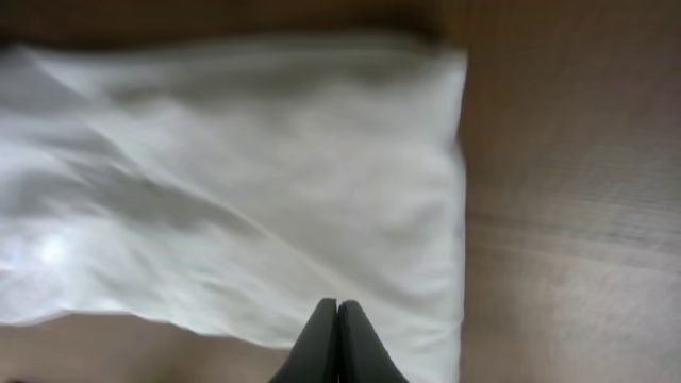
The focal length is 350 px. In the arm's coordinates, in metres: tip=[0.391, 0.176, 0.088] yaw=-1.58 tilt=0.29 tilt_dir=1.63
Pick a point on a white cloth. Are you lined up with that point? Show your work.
White cloth: pixel (232, 173)
Going straight down, the gripper lands at: (391, 179)
Gap right in the image: about -0.095 m
Gap up in the image: about -0.009 m
Image right, in the arm's axes = (cos(yaw), sin(yaw)) = (cos(-1.58), sin(-1.58)) = (-0.009, -1.000)
Image up, in the arm's axes = (-sin(yaw), cos(yaw)) = (1.000, -0.009)
Move = gap right * image right + gap up * image up = -0.095 * (-0.009, -1.000) + (-0.009) * (1.000, -0.009) = (-0.008, 0.095) m
Target = tip + move = (0.391, 0.176) + (-0.008, 0.095) = (0.383, 0.271) m
Length of the move = sqrt((-0.008)^2 + 0.095^2) = 0.095 m
Lined up (within 0.02 m)? 0.095 >= 0.02, so no
